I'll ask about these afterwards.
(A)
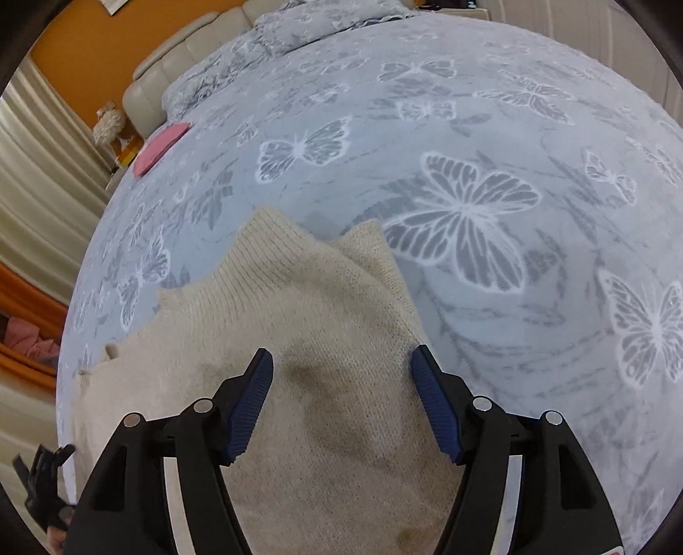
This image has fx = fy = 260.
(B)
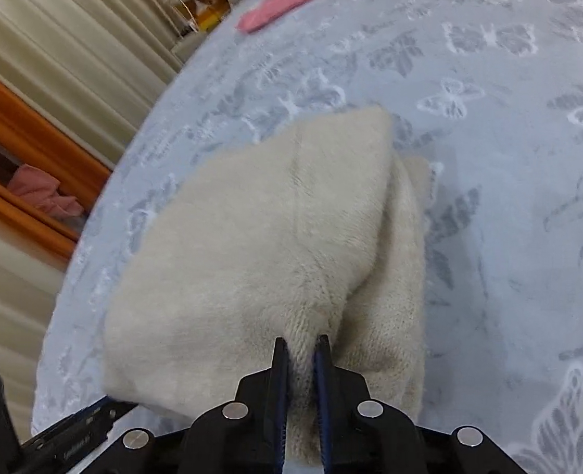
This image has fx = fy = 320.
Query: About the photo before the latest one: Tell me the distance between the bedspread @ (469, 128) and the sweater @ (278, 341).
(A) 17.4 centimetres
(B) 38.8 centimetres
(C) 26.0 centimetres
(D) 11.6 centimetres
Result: C
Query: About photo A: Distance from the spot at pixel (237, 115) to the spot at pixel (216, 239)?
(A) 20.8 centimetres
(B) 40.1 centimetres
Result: B
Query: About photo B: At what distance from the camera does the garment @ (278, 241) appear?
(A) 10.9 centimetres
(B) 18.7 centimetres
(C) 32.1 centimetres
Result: B
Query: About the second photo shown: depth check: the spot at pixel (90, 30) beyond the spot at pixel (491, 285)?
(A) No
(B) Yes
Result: B
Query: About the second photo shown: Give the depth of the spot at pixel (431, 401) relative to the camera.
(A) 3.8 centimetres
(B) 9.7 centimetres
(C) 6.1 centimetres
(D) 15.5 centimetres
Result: D
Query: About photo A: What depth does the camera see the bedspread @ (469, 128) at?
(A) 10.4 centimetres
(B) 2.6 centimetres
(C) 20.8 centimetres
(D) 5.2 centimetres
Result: C
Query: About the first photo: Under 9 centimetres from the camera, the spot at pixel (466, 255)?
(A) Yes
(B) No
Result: B
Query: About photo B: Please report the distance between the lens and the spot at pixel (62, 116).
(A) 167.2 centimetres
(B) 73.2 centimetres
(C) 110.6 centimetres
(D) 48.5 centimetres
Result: C
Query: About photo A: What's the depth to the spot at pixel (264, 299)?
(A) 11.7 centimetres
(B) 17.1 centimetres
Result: B
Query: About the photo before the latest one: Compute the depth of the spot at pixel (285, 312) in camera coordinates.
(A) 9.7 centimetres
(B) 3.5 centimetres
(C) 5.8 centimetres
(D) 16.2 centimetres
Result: D
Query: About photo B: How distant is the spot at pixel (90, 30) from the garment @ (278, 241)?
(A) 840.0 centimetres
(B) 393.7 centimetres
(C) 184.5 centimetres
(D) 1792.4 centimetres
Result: C
